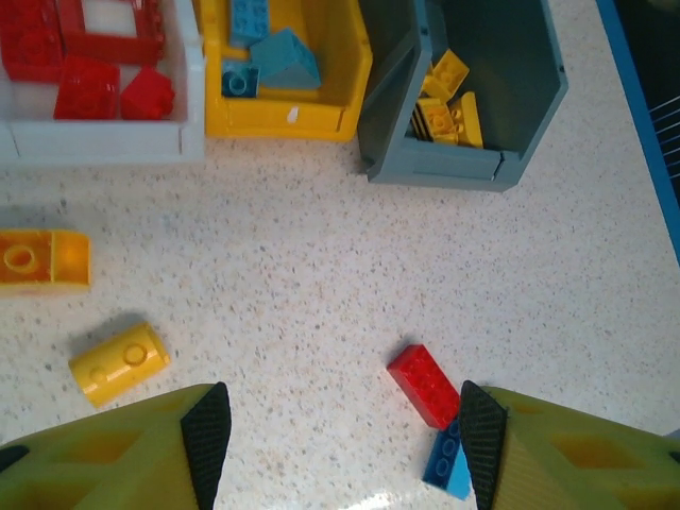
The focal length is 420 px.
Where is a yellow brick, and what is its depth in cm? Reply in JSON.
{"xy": [119, 364], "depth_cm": 23.7}
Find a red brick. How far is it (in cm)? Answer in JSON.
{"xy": [425, 385], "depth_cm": 33.0}
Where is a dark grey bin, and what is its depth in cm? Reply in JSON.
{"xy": [436, 170], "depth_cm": 35.0}
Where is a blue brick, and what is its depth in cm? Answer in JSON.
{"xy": [448, 462], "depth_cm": 32.4}
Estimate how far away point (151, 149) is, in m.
0.27
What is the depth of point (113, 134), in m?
0.25
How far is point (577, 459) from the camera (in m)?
0.07
